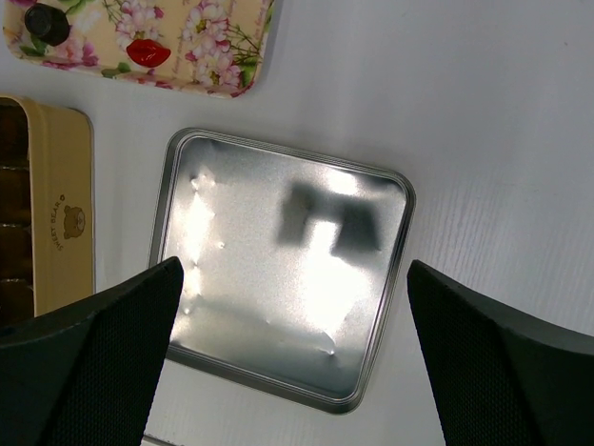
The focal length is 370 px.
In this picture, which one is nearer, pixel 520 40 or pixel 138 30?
pixel 520 40

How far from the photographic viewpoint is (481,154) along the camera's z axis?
0.247m

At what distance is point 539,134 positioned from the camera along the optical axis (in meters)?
0.238

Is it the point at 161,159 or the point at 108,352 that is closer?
the point at 108,352

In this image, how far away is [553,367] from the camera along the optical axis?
0.210 feet

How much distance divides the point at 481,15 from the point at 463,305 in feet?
0.724

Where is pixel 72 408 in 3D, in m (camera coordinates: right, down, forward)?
(-0.048, 0.039, 0.079)

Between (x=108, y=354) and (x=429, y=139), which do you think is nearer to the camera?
(x=108, y=354)

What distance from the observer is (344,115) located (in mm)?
261

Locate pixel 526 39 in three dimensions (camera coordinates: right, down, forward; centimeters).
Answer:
(14.7, -11.7, 23.3)

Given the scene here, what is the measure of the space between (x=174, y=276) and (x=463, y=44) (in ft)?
0.755

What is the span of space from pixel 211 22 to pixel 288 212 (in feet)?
0.488

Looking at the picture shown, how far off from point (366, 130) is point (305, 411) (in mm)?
221

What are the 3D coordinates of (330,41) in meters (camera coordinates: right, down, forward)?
(0.023, -0.126, 0.257)

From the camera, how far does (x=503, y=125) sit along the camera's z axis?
0.242m

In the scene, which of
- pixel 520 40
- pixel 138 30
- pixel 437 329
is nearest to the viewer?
pixel 437 329

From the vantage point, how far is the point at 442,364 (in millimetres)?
114

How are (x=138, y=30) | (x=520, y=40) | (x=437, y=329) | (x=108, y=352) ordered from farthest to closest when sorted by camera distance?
(x=138, y=30), (x=520, y=40), (x=437, y=329), (x=108, y=352)

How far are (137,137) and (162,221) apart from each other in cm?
6.9

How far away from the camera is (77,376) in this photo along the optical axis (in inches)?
3.16

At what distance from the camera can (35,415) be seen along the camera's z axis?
2.70 inches

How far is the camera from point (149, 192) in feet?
0.979

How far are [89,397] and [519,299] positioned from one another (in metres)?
0.262
